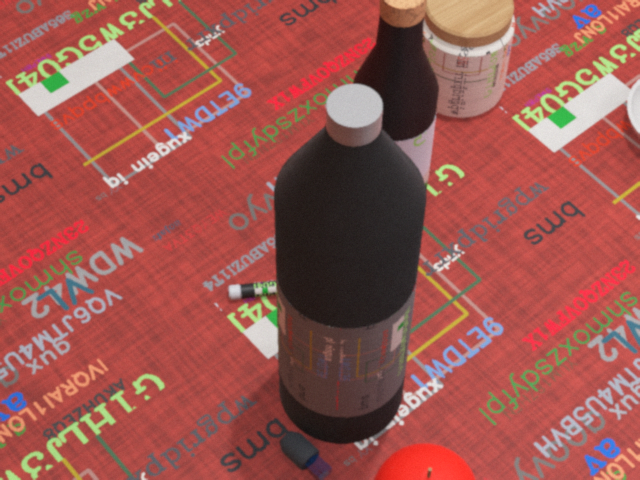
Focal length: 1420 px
**Question:** Please report the distance between the lens and the jar at (468, 52).
**Answer:** 108.0 cm.

**Question:** So how far away from us is the bottle at (346, 271) in this picture?
**Answer:** 80.2 cm.

**Question:** Looking at this photo, what's the depth of pixel (283, 399)?
**Answer:** 98.4 cm.

**Question:** Give me the range from the camera to the plug at (304, 455).
**Answer:** 96.0 cm.

**Question:** I'd like the distance from the camera to pixel (324, 174).
**Answer:** 77.2 cm.

**Question:** Along the viewing direction, how far away is pixel (537, 340)?
**Answer:** 103.0 cm.

